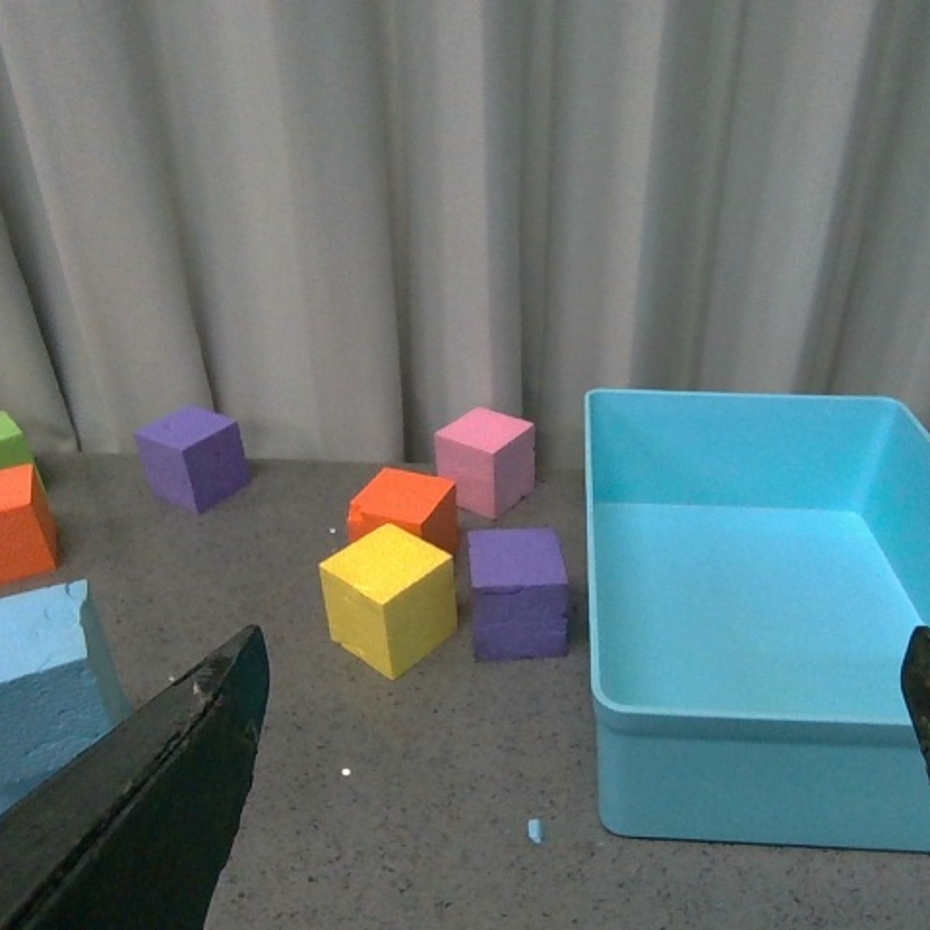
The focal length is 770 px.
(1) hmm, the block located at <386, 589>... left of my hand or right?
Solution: Left
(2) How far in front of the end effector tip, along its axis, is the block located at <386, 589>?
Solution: Roughly 28.2 cm
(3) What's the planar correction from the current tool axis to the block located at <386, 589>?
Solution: 7.9 cm left / 21.6 cm down
